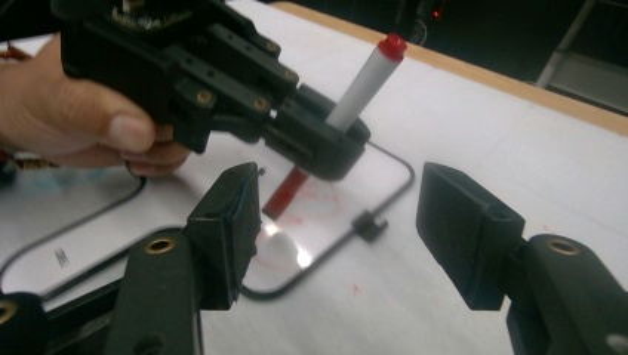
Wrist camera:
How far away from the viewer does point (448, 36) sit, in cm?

That's 177.1 cm.

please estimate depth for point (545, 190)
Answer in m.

It's 0.250 m away.

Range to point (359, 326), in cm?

It's roughly 16.6 cm from the lens.

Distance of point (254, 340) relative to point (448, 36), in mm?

About 1986 mm.

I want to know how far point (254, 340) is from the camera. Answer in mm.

Roughly 158 mm.

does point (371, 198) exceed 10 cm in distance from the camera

Yes.

